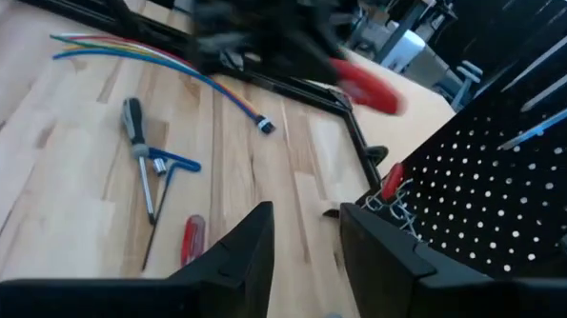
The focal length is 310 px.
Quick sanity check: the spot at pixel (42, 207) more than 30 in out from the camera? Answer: no
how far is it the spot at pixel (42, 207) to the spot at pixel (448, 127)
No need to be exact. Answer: ~50 cm
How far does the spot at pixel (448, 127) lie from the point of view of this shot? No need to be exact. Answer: ~42 cm
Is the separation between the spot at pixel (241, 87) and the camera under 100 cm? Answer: yes
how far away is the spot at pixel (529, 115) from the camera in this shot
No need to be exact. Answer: ~34 cm
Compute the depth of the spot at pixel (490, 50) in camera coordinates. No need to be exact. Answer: ~343 cm
